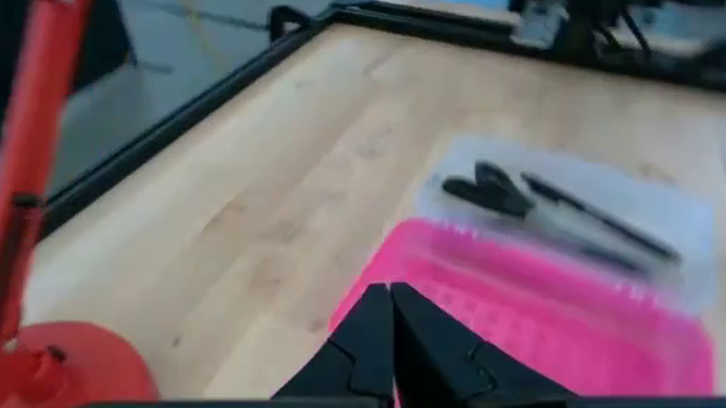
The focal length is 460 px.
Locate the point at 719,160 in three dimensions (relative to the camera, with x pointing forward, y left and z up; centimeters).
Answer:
(52.3, -39.6, 4.8)

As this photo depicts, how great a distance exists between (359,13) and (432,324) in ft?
2.563

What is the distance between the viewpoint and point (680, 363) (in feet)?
1.039

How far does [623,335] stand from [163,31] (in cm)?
322.0

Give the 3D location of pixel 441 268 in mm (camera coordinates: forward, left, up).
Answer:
(378, -64, -54)

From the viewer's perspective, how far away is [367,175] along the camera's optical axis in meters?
0.475

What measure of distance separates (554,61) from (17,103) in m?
0.684

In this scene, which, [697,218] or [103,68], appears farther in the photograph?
[103,68]

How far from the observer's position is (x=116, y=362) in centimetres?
28.0

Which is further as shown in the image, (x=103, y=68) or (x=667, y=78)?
(x=103, y=68)

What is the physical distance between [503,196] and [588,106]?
258 millimetres

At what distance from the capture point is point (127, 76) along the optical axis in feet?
8.018

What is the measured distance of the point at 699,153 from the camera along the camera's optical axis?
20.95 inches

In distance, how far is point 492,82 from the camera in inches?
25.48

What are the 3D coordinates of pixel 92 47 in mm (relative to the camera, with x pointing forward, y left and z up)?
(2261, 1368, 793)

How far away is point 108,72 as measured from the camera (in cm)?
240.0

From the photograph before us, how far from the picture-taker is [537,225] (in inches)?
16.51

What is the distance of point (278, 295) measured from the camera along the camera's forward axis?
0.355 meters

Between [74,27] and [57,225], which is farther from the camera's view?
[57,225]

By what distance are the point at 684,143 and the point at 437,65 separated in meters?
0.327

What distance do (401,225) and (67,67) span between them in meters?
0.266

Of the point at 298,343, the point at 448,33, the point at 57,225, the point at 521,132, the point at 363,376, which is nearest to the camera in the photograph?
the point at 363,376

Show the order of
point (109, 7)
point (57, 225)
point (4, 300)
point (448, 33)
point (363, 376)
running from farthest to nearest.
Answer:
1. point (109, 7)
2. point (448, 33)
3. point (57, 225)
4. point (4, 300)
5. point (363, 376)
